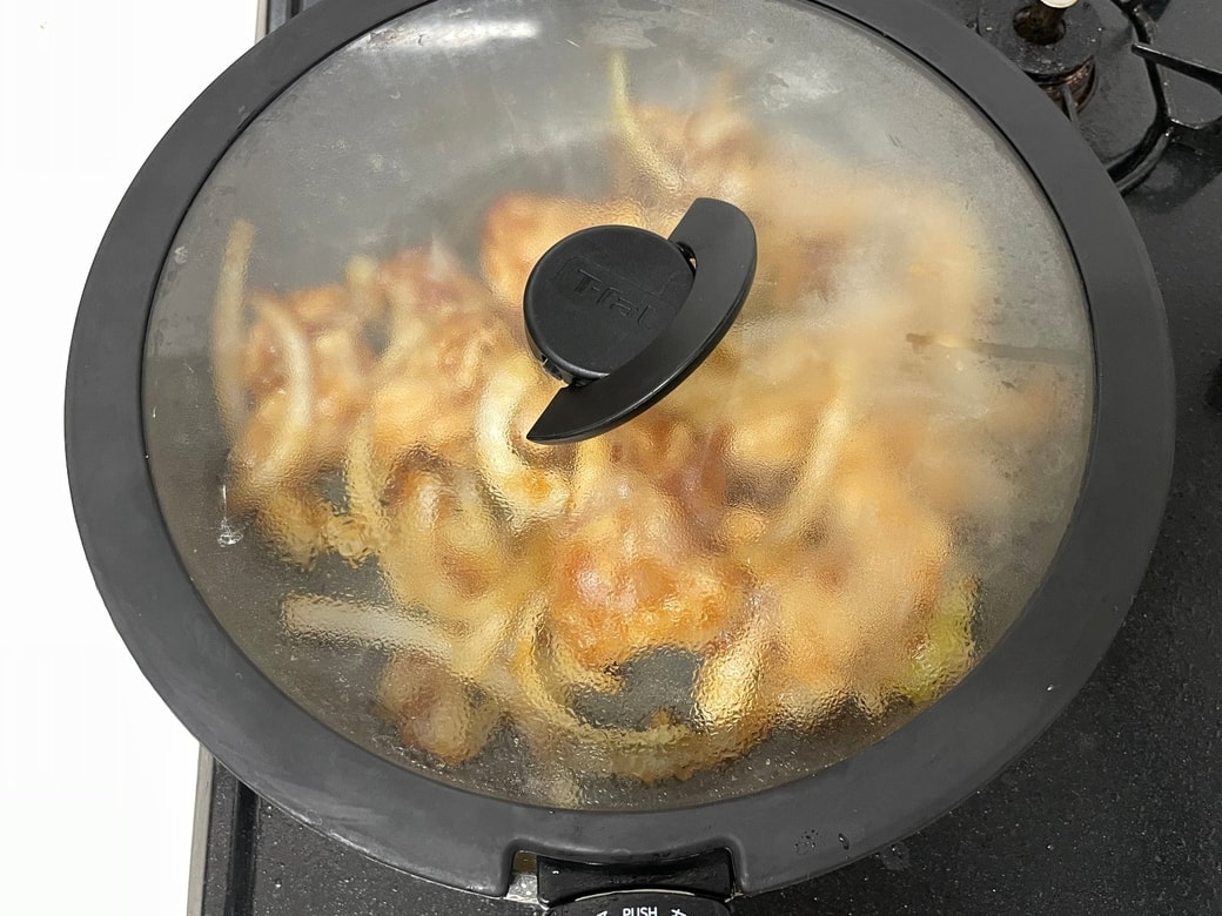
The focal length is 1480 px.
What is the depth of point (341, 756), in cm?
35.2
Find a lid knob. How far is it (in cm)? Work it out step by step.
Position in the image: (633, 312)
Edges: (528, 432), (743, 213)
Apparent size = √((743 − 528)² + (432 − 213)²) = 307 px
Actual size ≈ 7.7 cm
Distance = focal length × actual size / apparent size = 1480 × 7.7 / 307 = 37.1 cm
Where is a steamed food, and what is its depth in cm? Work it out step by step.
Position in the image: (665, 499)
Edges: (232, 506), (1062, 421)
Apparent size = √((1062 − 232)² + (506 − 421)²) = 834 px
Actual size ≈ 21.5 cm
Distance = focal length × actual size / apparent size = 1480 × 21.5 / 834 = 38.2 cm
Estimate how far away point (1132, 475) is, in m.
0.369
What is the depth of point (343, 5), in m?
0.425
